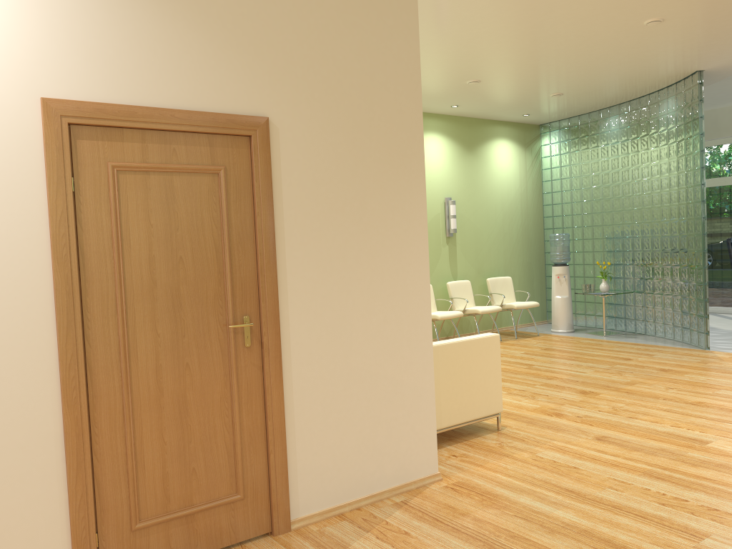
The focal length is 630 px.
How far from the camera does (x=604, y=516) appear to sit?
3.27 metres

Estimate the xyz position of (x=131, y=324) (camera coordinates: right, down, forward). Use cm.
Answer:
(-104, 22, 283)

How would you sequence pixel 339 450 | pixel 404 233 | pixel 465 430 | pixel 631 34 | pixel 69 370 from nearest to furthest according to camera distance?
pixel 69 370, pixel 339 450, pixel 404 233, pixel 465 430, pixel 631 34

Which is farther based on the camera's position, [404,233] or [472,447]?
[472,447]

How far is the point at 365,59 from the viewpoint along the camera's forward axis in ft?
11.6

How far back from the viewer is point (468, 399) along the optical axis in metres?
4.62

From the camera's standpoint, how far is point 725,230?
1088 centimetres

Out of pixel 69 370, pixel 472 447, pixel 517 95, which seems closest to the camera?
pixel 69 370

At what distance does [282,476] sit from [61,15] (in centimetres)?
235

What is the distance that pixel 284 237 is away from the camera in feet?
10.7

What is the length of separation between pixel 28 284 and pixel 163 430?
0.87 m

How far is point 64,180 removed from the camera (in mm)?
2636

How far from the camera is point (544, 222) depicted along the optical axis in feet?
35.1

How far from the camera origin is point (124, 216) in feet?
9.20

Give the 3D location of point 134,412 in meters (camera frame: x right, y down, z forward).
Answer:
(-1.03, 0.62, 2.84)

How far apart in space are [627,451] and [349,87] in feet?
9.74

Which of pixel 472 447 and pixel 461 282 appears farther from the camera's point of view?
pixel 461 282

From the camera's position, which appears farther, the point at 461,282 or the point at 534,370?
the point at 461,282

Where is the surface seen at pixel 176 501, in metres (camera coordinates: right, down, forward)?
(-0.88, 1.06, 2.95)

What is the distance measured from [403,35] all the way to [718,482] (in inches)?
124

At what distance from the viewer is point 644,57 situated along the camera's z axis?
22.5 ft

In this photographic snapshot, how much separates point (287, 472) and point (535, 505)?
4.47ft

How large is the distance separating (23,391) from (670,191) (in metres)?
8.08
